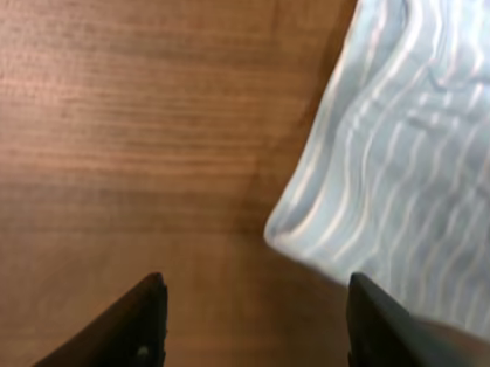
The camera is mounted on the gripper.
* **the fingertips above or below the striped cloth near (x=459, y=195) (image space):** below
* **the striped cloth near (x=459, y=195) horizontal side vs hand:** right
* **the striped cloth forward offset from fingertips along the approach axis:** 7.0 centimeters
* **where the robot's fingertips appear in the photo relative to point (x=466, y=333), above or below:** above
